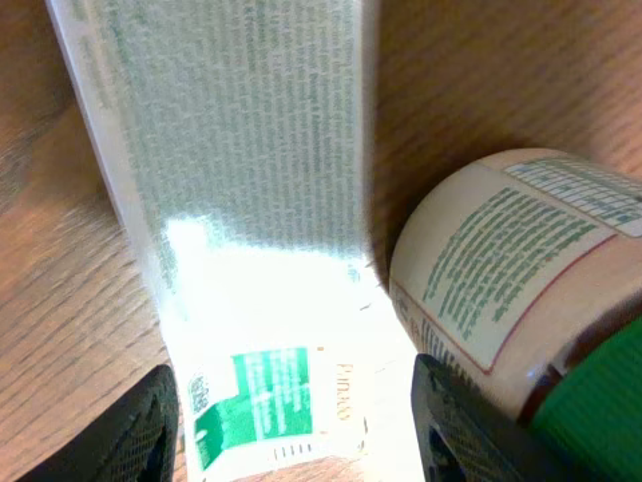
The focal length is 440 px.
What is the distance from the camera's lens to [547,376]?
6.9cm

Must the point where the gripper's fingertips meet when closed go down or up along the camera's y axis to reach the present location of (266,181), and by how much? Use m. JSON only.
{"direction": "up", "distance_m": 0.049}

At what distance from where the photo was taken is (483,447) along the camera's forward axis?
65 mm

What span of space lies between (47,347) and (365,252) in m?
0.095

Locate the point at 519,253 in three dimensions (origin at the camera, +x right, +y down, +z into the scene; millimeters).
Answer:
(37, 2, 84)

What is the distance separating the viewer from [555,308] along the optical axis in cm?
7.2

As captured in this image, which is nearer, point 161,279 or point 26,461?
point 161,279

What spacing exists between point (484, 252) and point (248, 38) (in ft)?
0.217

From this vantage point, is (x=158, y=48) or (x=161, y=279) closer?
(x=158, y=48)

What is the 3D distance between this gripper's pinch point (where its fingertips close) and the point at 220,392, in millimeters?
36

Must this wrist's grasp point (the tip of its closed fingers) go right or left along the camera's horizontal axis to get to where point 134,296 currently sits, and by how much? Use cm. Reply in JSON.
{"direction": "left", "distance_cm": 4.4}

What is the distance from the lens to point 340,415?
0.139 m

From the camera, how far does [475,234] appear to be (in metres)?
0.094

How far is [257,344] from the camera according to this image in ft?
0.400

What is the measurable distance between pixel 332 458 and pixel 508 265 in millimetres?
113

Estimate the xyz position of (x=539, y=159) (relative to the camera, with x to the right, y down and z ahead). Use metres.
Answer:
(0.052, -0.019, 0.108)

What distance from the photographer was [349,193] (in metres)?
0.112

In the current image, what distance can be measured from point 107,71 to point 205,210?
0.121 feet

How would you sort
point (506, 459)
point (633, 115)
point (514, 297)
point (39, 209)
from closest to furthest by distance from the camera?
1. point (506, 459)
2. point (514, 297)
3. point (39, 209)
4. point (633, 115)

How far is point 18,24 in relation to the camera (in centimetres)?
8.4

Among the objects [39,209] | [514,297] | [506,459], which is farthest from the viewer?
[39,209]

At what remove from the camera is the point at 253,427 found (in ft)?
0.425

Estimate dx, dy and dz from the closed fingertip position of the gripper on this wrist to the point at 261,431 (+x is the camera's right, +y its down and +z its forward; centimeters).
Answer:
(-1.0, 2.4, 3.6)

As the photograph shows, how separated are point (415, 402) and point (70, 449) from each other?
6.8 centimetres

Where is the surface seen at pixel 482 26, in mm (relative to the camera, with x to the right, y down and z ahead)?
(38, -51, 107)

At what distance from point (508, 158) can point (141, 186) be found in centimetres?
9.1
